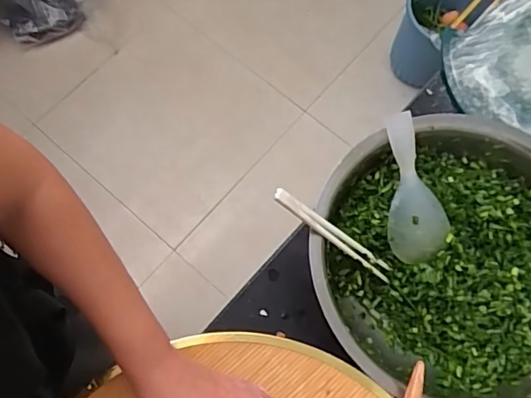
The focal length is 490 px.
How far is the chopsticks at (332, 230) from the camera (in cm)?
56.6
